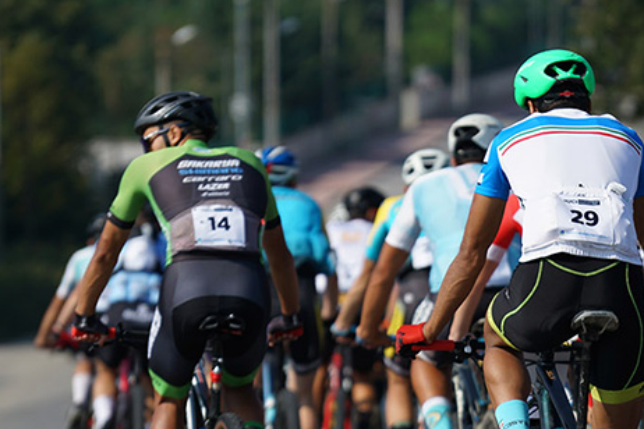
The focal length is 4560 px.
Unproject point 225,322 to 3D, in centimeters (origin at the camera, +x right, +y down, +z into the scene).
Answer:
(-34, 38, 1611)

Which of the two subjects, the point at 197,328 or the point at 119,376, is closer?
the point at 197,328

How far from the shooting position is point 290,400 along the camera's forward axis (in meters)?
22.7

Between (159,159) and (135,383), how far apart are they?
989 centimetres

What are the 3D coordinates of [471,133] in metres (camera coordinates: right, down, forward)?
(0.67, -0.37, 20.47)

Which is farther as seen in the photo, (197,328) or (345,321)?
(345,321)

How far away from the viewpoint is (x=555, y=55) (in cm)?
1489

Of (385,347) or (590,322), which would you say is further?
(385,347)

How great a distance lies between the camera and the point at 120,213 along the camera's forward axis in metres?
16.1

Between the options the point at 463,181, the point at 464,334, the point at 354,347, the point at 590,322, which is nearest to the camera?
the point at 590,322

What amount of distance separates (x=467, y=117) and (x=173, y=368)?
5.31 meters

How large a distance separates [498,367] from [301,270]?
9.98 meters

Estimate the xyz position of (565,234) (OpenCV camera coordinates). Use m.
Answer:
(0.75, 0.06, 14.00)

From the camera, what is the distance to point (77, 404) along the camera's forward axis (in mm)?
32207

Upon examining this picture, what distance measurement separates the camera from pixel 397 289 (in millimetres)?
23622

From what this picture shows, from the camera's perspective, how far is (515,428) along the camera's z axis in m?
14.7

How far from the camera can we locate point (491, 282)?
19971 millimetres

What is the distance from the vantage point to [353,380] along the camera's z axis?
26017mm

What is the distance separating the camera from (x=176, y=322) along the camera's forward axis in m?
16.1

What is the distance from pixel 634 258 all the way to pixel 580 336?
0.31m

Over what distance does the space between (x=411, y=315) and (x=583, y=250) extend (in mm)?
8722

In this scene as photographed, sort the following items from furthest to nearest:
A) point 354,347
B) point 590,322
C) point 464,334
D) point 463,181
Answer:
point 354,347
point 463,181
point 464,334
point 590,322

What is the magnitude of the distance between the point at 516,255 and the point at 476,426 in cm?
272
